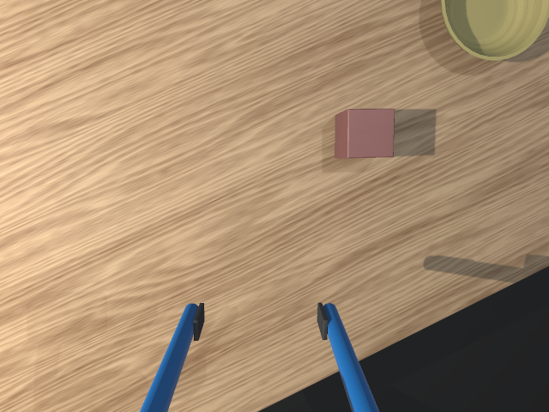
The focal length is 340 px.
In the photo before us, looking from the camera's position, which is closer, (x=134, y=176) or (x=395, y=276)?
(x=134, y=176)

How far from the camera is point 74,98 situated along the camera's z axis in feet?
0.958

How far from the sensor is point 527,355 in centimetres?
137.9

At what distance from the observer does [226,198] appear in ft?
1.038

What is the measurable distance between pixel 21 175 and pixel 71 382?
197 millimetres

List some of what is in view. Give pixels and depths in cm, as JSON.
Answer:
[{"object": "block", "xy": [364, 133], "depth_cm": 28.1}, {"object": "bowl", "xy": [495, 25], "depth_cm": 31.7}]

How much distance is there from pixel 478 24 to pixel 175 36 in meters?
0.274

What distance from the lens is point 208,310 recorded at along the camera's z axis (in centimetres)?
32.9

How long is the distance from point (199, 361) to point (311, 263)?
146mm

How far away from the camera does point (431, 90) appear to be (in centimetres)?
32.3

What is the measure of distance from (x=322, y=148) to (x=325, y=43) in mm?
93

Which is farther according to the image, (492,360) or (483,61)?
(492,360)

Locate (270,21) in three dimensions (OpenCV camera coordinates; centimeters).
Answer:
(-0.3, -16.2, 30.0)

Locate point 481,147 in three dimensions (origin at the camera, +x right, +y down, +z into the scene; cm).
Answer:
(20.3, -5.8, 33.6)

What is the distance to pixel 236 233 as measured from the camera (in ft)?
1.055

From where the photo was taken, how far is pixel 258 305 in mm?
333

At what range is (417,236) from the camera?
1.118 feet

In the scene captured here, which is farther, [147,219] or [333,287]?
[333,287]
